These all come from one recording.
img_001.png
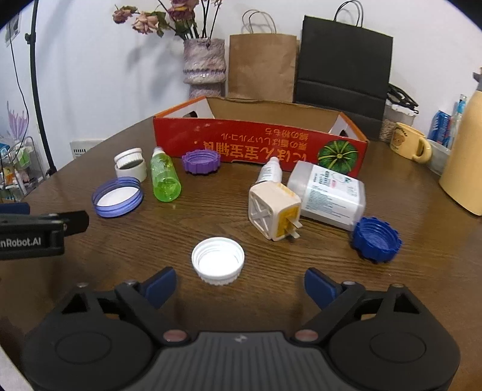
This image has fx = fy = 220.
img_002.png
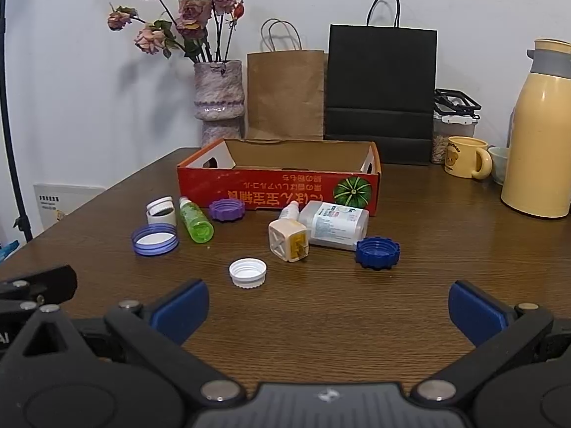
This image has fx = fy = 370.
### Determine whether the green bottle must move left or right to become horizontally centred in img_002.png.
right

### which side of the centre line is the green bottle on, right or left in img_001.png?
left

